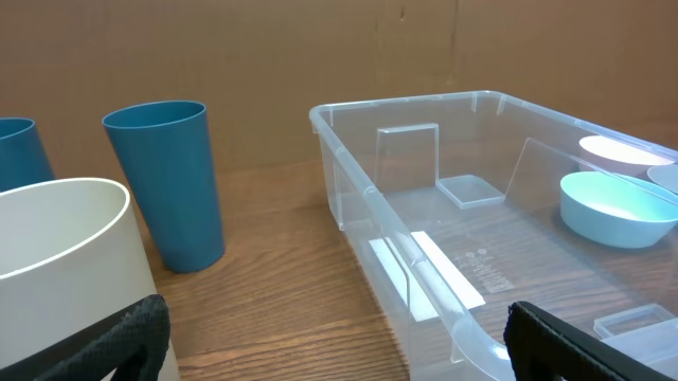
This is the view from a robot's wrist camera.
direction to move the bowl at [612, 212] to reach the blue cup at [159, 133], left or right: left
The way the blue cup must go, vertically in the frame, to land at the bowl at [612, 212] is down.
